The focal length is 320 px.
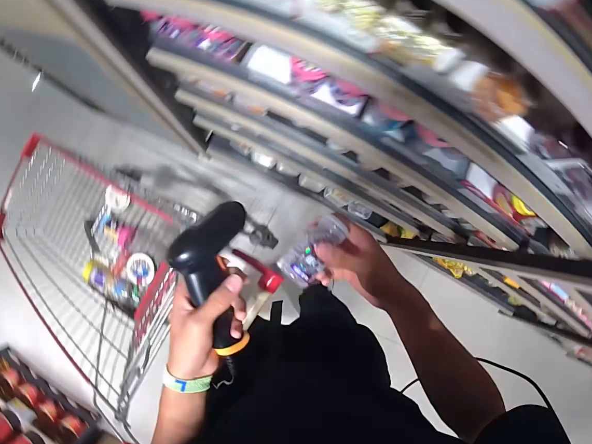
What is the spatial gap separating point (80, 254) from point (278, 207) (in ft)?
2.794

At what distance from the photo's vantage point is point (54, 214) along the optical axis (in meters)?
0.889

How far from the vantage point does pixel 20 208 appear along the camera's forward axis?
0.745 metres

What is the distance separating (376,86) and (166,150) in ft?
4.037

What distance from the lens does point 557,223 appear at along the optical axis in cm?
37.8

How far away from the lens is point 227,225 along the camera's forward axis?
341 mm

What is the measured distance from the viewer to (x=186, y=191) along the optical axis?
1362 millimetres

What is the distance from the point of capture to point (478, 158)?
369 millimetres

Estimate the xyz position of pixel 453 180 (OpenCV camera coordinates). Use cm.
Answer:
(30.2, -8.4, 56.2)

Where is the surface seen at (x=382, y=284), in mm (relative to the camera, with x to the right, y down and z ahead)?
(101, 73, 362)

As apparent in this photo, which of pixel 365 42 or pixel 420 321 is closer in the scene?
pixel 365 42

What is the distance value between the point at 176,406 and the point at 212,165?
118.4 cm

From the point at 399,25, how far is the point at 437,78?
0.074 m

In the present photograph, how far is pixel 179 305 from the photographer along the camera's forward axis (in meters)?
0.326

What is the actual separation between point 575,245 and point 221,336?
56.6cm

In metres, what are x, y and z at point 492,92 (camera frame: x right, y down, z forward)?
(0.219, -0.151, 0.291)

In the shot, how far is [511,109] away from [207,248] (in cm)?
38.7

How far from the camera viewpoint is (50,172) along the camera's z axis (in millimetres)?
825

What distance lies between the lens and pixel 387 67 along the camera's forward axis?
332mm
